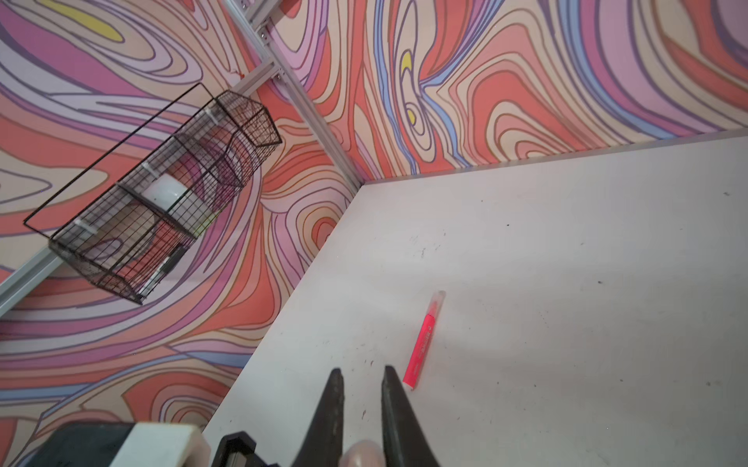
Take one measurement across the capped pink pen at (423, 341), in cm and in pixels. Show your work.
Physical size ≈ 13.8 cm
Opposite edges: (408, 385), (441, 291)
Size in the image = √((441 − 408)² + (385 − 291)²) = 100 px
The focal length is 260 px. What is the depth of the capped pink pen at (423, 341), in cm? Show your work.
Depth = focal length × physical size ÷ size in the image = 260 × 13.8 ÷ 100 = 35.9 cm
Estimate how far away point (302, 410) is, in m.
0.420
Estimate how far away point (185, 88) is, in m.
0.531
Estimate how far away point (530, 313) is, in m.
0.328
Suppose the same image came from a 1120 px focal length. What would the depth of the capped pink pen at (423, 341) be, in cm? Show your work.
Depth = focal length × physical size ÷ size in the image = 1120 × 13.8 ÷ 100 = 154.6 cm
